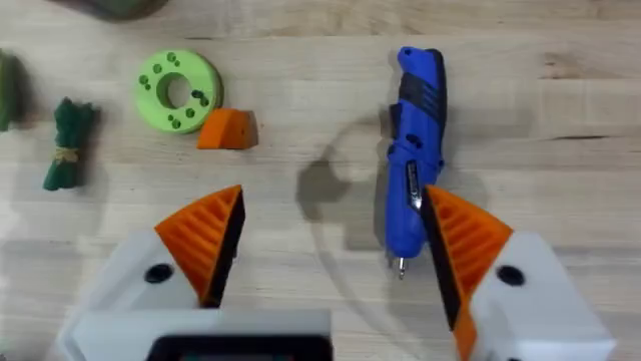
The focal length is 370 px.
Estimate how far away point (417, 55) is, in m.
0.344
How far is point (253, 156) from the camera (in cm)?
39.9
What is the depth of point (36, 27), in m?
0.411
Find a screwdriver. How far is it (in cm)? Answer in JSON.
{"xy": [413, 150], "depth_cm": 34.5}
